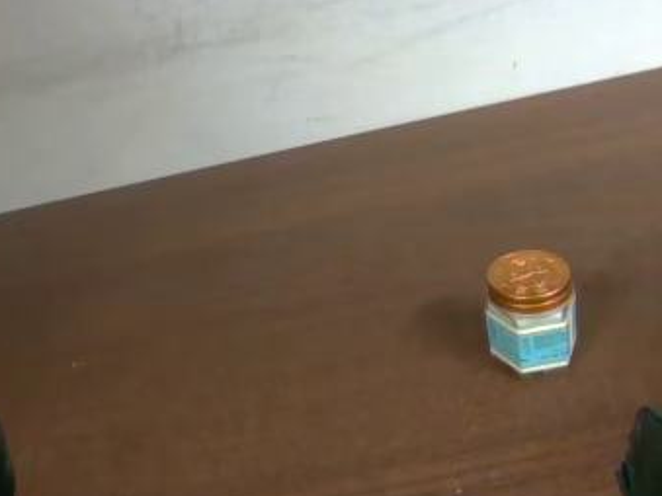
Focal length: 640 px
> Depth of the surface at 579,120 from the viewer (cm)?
Looks like 54.4 cm.
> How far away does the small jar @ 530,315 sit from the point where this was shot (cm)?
About 30.0 cm.
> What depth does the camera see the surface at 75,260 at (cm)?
Estimated at 53.6 cm.
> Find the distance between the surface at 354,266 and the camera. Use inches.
Close to 17.2 in.
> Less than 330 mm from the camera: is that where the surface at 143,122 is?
no
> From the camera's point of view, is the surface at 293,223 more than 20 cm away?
yes
